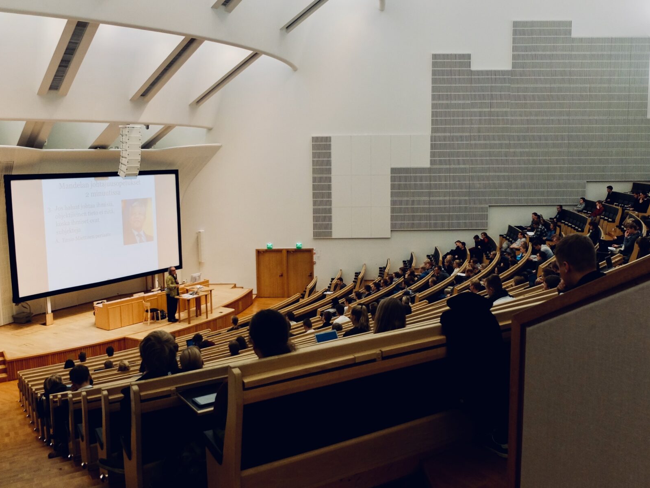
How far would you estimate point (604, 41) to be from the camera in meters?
13.0

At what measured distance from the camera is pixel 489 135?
44.1 feet

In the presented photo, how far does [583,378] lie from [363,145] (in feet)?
40.0

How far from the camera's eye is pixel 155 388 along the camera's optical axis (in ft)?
9.20

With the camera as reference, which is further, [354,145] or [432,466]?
[354,145]

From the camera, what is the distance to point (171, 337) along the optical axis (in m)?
3.25

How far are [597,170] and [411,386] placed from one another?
41.4 feet

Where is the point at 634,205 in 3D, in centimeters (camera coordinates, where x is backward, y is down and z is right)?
(-1116, -75, 602)

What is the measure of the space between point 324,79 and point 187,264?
18.0ft

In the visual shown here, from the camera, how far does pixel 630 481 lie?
1.47 meters

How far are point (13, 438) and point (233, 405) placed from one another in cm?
521

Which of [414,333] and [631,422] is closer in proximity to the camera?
[631,422]

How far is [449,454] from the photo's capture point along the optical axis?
2.51 metres

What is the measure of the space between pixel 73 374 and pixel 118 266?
7430mm

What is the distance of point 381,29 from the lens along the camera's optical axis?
13.1 m

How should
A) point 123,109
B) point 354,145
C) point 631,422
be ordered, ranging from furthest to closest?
point 354,145 → point 123,109 → point 631,422

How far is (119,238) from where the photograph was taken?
12.0 metres

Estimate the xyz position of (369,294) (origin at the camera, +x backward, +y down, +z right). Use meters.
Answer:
(-9.83, 0.86, 0.76)

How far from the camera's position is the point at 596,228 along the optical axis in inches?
356

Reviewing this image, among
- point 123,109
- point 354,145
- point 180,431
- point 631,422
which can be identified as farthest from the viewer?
point 354,145

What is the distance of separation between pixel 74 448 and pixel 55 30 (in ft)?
20.4

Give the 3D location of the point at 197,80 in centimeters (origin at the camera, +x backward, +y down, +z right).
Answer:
(-1221, -344, -268)

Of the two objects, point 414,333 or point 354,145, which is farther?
point 354,145
